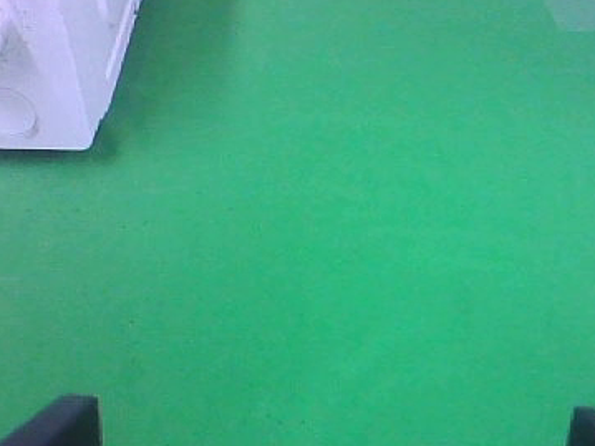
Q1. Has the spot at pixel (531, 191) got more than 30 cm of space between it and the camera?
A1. yep

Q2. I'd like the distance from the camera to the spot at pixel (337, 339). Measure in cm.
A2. 44.5 cm

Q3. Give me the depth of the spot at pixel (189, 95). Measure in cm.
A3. 58.8 cm

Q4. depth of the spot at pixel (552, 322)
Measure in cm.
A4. 45.2 cm

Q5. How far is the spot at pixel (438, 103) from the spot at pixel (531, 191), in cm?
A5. 10.1 cm

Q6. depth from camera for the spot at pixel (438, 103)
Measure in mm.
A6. 583 mm

